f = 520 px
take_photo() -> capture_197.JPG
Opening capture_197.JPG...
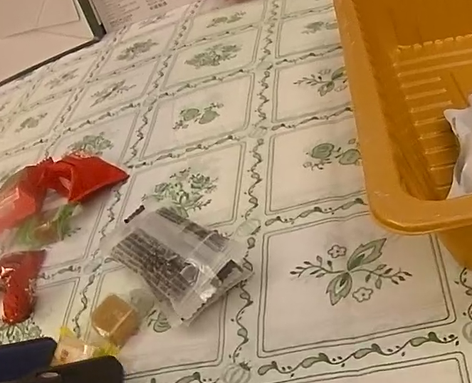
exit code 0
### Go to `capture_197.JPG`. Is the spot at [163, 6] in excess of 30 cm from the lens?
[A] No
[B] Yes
[B]

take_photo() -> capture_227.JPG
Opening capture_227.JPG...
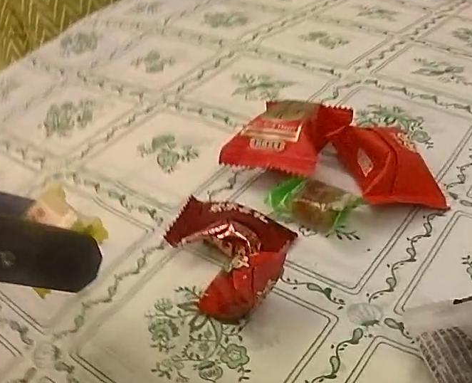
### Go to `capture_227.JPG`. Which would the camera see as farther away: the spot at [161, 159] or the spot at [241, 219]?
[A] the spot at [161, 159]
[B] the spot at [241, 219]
[A]

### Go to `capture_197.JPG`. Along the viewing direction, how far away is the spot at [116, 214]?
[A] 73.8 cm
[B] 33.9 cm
[B]

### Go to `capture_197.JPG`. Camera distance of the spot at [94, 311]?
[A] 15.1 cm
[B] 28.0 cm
[B]

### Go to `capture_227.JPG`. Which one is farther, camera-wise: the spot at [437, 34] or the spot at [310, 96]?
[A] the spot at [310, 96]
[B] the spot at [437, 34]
[B]

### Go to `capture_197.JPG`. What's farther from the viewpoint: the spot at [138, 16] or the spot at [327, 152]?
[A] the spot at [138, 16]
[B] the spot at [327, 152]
[A]

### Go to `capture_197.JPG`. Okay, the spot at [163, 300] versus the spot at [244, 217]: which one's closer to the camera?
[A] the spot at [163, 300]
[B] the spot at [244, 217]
[A]

